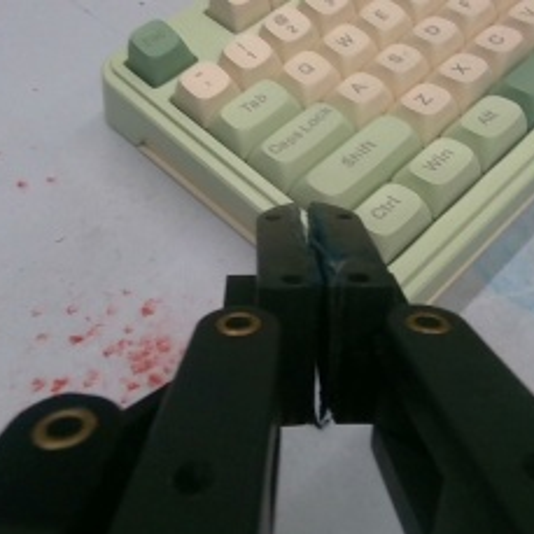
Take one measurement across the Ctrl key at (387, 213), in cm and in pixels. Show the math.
True size ≈ 1.6 cm
Edge pixels: (371, 198), (413, 239)
Size in the image = √((413 - 371)² + (239 - 198)²) = 59 px
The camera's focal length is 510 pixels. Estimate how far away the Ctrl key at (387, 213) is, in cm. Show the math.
Distance = focal length × true size / size in the image = 510 × 1.6 / 59 = 13.8 cm
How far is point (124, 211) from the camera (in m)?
0.187
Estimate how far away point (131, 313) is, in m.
0.165
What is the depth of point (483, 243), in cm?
15.6
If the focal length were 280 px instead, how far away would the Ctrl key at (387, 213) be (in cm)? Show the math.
Distance = focal length × true size / size in the image = 280 × 1.6 / 59 = 7.6 cm
